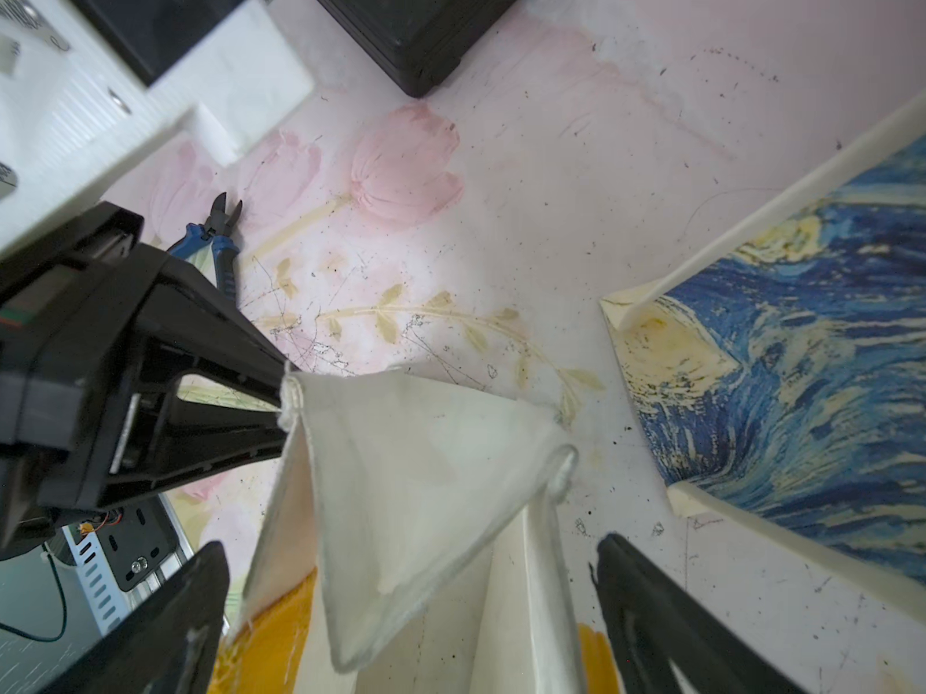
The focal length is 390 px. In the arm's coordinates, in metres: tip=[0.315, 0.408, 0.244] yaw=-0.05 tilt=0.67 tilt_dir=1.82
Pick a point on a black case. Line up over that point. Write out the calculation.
Black case: at (415, 37)
Spot straight below the gripper: (473, 459)
Gap right in the picture ≈ -0.034 m
Gap up in the picture ≈ 0.297 m
Picture right, in the arm's axes = (cos(yaw), sin(yaw)) = (cos(-0.05), sin(-0.05)) = (0.999, -0.050)
Picture up, in the arm's axes = (-sin(yaw), cos(yaw)) = (0.050, 0.999)
Move = gap right * picture right + gap up * picture up = -0.034 * (0.999, -0.050) + 0.297 * (0.050, 0.999) = (-0.019, 0.298) m
Goal = tip + move = (0.315, 0.408) + (-0.019, 0.298) = (0.296, 0.706) m
Length of the move = sqrt((-0.019)^2 + 0.298^2) = 0.299 m
Already lined up (within 0.02 m)? 0.299 >= 0.02, so no
